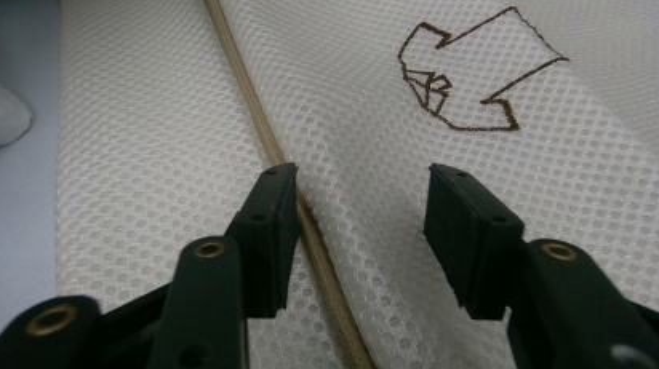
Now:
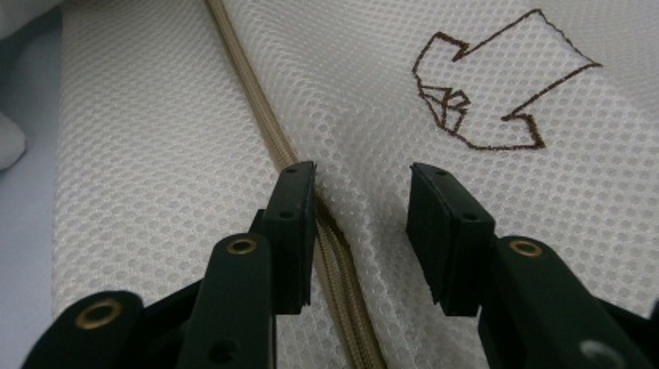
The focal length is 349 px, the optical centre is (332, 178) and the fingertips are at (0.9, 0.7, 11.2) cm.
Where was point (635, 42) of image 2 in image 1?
[601, 40]
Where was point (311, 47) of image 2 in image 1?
[299, 37]
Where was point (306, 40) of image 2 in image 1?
[294, 31]
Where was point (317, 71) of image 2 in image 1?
[302, 60]
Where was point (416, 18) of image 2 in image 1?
[402, 8]
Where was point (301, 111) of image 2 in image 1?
[289, 104]
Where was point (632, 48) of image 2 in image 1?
[600, 44]
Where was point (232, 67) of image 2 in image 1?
[224, 52]
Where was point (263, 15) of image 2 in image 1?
[254, 5]
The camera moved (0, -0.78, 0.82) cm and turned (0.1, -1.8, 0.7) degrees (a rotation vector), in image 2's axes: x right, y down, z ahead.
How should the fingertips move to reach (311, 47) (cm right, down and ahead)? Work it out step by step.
Same point in image 1: (299, 37)
Lens distortion: small
With the camera's turn undone = (299, 37) rotated by (-0.1, 1.8, -0.7) degrees = (308, 38)
Disparity in y = 38 - 47 = -9 px, too small to triangulate
Estimated depth ≈ 14.0 cm
Right of the camera = (x - centre x) × depth / focal length = (311 - 332) × 14.0 / 349 = -0.8 cm
Down from the camera = (y - centre y) × depth / focal length = (47 - 178) × 14.0 / 349 = -5.3 cm
From the fingertips = (right, down, depth) - fingertips = (-0.8, -5.3, 14.0) - (0.9, 0.7, 11.2) = (-1.7, -6.0, 2.8) cm
Between the fingers? no
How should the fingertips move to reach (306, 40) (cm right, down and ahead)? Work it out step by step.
Same point in image 1: (294, 31)
Lens distortion: small
With the camera's turn undone = (294, 31) rotated by (-0.1, 1.8, -0.7) degrees = (303, 33)
Disparity in y = 33 - 40 = -7 px, too small to triangulate
Estimated depth ≈ 14.2 cm
Right of the camera = (x - centre x) × depth / focal length = (306 - 332) × 14.2 / 349 = -1.1 cm
Down from the camera = (y - centre y) × depth / focal length = (40 - 178) × 14.2 / 349 = -5.6 cm
From the fingertips = (right, down, depth) - fingertips = (-1.1, -5.6, 14.2) - (0.9, 0.7, 11.2) = (-2.0, -6.3, 3.0) cm
Between the fingers? no
